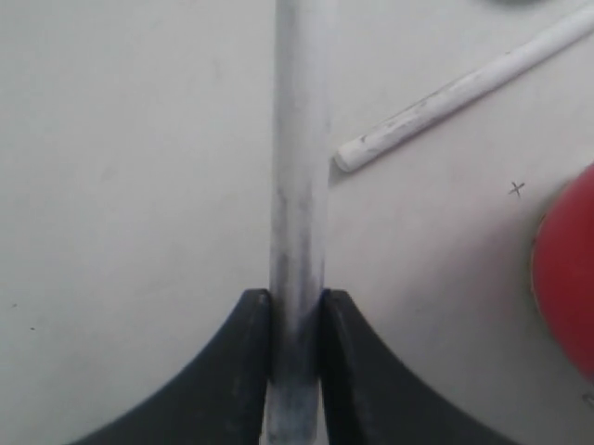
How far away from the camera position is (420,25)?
0.255 metres

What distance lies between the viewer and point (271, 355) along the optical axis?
0.367ft

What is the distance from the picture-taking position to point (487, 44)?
0.253 metres

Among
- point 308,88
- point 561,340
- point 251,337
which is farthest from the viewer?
point 561,340

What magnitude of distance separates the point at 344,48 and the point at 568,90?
123 mm

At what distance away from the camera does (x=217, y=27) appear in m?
0.259

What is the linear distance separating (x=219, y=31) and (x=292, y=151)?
0.563 ft

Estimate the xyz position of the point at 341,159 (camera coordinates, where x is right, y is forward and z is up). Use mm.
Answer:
(25, 244, 22)

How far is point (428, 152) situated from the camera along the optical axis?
0.251 metres

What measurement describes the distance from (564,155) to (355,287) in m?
0.133

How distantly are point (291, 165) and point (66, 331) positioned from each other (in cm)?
19.9

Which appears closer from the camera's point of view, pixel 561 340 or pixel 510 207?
pixel 561 340

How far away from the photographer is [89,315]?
251mm

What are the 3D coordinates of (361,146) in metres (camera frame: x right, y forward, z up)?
(0.035, 0.240, 0.029)

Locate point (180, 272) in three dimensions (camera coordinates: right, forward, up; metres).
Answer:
(-0.063, 0.251, -0.039)

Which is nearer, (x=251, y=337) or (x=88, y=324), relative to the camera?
(x=251, y=337)

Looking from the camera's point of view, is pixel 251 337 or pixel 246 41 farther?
pixel 246 41

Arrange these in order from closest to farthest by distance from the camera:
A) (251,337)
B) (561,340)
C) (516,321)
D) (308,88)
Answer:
(251,337)
(308,88)
(561,340)
(516,321)

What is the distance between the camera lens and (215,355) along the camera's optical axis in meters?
0.083

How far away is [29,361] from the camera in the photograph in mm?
250

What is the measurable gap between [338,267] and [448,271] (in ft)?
0.194

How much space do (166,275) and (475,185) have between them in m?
0.175

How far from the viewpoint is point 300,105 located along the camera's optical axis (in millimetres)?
113
